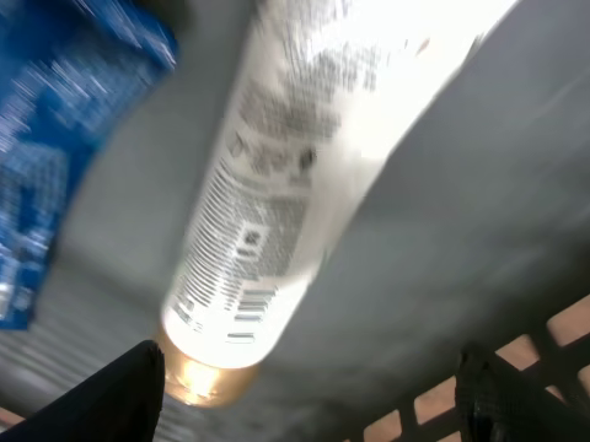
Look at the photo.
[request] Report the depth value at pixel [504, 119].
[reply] About 13.3 centimetres.
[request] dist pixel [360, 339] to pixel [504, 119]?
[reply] Roughly 11.9 centimetres.
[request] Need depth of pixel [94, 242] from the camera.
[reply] It's 18.6 centimetres away.
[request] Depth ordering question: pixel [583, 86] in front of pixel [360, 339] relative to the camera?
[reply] yep
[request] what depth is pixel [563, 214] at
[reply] The depth is 14.6 centimetres.
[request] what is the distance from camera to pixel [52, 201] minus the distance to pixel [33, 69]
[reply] Pixel [52, 201] is farther by 3.6 centimetres.
